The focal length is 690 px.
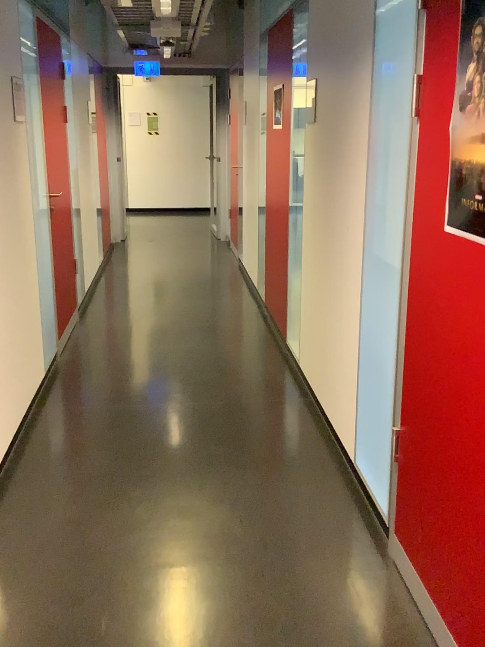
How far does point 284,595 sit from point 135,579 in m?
0.50

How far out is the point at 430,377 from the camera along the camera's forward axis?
2.08 meters

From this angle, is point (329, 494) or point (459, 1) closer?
point (459, 1)

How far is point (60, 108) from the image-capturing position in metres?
4.31

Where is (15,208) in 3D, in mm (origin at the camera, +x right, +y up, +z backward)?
(-1070, 538, -3211)

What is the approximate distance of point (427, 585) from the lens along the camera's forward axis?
6.96 ft

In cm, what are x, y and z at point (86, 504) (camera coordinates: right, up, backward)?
(-62, -72, -278)

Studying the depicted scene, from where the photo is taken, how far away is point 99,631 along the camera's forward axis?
2.10 m

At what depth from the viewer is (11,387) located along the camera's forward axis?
311 cm

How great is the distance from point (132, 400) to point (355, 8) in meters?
2.26

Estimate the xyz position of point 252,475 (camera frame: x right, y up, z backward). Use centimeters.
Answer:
(4, -66, -304)

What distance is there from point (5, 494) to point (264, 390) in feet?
5.18

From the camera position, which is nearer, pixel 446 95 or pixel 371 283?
pixel 446 95

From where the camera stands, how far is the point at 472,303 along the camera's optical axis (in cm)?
175

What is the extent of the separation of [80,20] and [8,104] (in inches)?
68.2

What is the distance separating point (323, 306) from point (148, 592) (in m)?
1.68

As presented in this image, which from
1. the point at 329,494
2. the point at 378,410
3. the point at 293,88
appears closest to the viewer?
the point at 378,410

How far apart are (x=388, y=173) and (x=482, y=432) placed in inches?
41.0

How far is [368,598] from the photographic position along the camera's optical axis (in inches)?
88.7

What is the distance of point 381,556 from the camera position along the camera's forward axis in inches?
96.7

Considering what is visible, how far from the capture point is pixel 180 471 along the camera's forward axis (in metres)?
3.05

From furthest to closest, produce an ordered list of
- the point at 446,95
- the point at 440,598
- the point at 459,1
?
the point at 440,598
the point at 446,95
the point at 459,1
